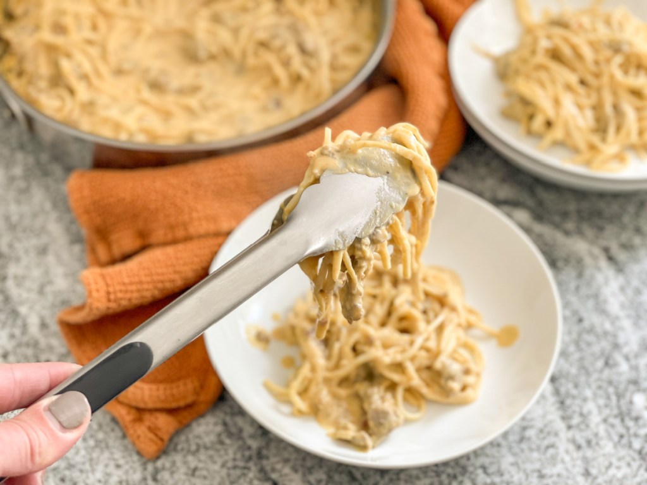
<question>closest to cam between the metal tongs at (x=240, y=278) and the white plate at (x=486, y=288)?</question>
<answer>That's the metal tongs.</answer>
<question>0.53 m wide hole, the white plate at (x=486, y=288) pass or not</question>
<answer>yes</answer>
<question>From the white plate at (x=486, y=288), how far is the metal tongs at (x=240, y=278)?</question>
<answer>approx 276 mm</answer>
